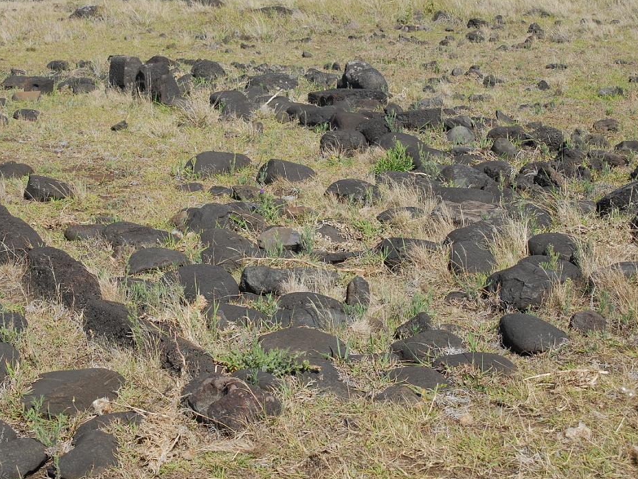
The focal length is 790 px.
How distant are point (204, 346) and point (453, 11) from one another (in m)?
16.2

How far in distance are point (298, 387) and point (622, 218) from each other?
149 inches

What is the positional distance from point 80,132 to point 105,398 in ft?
22.0

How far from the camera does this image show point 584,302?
5.37 metres

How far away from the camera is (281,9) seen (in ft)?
62.7

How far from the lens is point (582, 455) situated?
369 cm

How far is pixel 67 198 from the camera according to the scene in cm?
791

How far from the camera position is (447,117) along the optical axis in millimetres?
10574

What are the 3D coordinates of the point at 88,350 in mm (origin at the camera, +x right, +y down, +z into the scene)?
(-1451, 696, 4930)

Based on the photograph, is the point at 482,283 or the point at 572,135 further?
the point at 572,135

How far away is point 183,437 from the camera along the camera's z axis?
13.0ft

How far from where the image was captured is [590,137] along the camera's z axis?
9.78 metres

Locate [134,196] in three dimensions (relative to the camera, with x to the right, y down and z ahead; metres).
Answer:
(-1.92, -0.45, 8.16)

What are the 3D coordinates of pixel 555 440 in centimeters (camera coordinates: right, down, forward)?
(112, 95, 383)

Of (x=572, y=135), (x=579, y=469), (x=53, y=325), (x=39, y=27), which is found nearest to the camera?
(x=579, y=469)

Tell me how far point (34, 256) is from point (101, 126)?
5018 mm

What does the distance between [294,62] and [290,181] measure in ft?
23.9

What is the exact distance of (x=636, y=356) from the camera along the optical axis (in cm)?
456

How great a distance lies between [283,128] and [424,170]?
104 inches

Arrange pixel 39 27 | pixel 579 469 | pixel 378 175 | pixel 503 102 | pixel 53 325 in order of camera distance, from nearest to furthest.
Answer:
pixel 579 469
pixel 53 325
pixel 378 175
pixel 503 102
pixel 39 27

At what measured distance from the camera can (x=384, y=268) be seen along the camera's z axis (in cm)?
624

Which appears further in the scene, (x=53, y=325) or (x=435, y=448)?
(x=53, y=325)

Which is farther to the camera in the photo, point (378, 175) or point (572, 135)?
point (572, 135)
